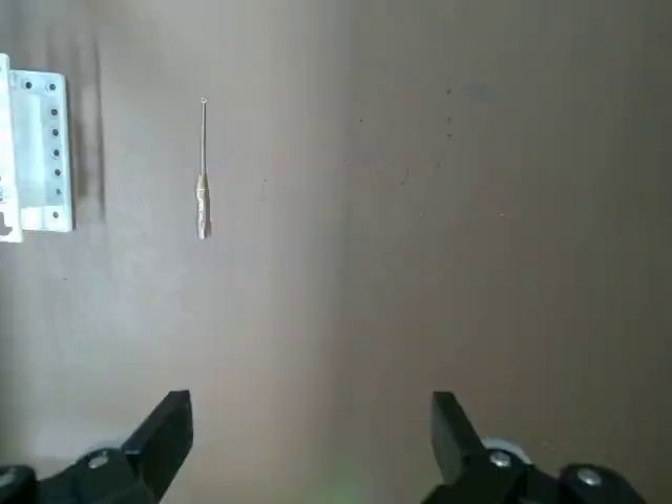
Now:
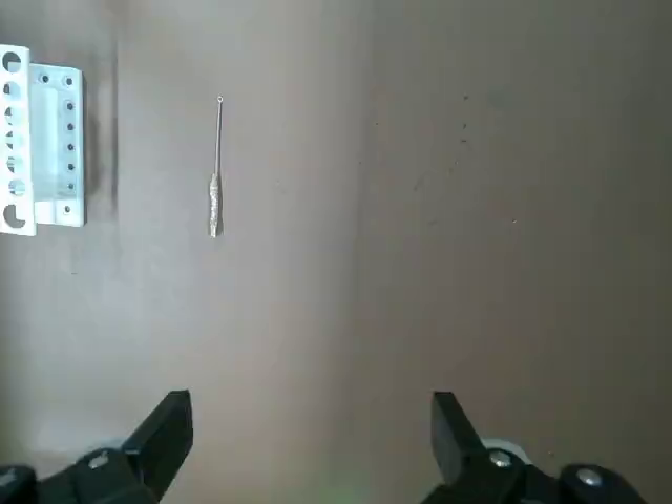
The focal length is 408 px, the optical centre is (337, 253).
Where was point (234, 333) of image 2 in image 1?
[227, 333]
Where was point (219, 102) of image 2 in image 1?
[203, 103]
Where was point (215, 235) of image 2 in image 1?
[204, 237]
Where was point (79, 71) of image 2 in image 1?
[62, 77]
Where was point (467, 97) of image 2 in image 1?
[451, 90]
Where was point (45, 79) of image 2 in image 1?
[28, 85]
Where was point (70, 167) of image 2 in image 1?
[57, 172]
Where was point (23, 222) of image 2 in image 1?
[10, 228]
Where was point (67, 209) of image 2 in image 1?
[55, 215]
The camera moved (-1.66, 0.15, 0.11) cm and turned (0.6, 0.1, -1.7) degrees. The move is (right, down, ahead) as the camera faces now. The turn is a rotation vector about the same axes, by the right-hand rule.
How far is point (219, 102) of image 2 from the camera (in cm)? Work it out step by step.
In image 1: (203, 103)
Lens distortion: small
Without the rotation = (203, 103) rotated by (-0.6, -0.1, 1.7) degrees = (207, 104)
Disparity in x = 207 - 219 = -12 px
Pixels from centre = 207 - 337 = -130 px
Depth = (focal length × move right - pixels from centre × move ahead) / disparity = (408 × (-1.66) - (-130) × 0.11) / (-12) = (-677.28 - (-14.3)) / (-12) = -662.98 / (-12) = 55.2 cm
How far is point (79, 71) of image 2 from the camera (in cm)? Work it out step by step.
In image 1: (62, 77)
Lens distortion: small
Without the rotation = (62, 77) rotated by (-0.6, -0.1, 1.7) degrees = (67, 74)
Disparity in x = 67 - 79 = -12 px
Pixels from centre = 67 - 337 = -270 px
Depth = (focal length × move right - pixels from centre × move ahead) / disparity = (408 × (-1.66) - (-270) × 0.11) / (-12) = (-677.28 - (-29.7)) / (-12) = -647.58 / (-12) = 54.0 cm
